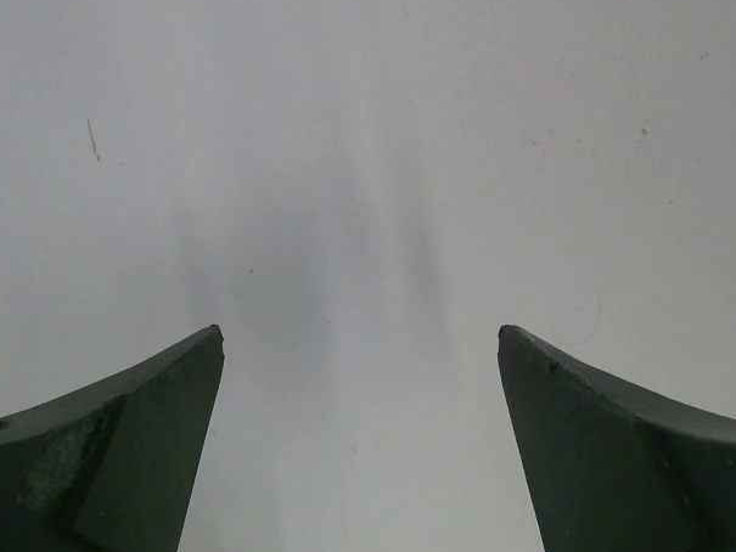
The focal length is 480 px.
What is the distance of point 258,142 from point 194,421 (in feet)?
0.674

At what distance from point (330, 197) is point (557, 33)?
17.4 centimetres

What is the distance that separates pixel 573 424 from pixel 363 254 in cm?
20.4

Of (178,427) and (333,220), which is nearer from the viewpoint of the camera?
(178,427)

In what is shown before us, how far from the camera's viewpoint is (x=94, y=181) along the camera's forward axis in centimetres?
28.6

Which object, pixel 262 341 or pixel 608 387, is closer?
pixel 608 387

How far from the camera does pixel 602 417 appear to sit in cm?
8.4

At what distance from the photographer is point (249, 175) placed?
289mm

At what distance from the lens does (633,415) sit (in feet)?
0.255

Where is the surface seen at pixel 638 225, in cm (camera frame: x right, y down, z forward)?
(16.8, -3.2, 29.4)

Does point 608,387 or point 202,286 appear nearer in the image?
point 608,387

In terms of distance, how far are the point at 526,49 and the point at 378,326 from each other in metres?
0.194

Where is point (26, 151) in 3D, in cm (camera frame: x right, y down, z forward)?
(-21.0, -7.7, 28.5)

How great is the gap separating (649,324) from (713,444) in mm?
272

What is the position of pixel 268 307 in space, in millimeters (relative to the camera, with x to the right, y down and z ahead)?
(-61, 19, 289)

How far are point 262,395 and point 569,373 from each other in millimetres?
224

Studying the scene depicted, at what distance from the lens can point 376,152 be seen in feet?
0.952

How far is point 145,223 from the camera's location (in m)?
0.287

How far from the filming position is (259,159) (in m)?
0.289

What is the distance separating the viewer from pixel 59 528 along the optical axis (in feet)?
0.228

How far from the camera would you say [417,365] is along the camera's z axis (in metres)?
0.292
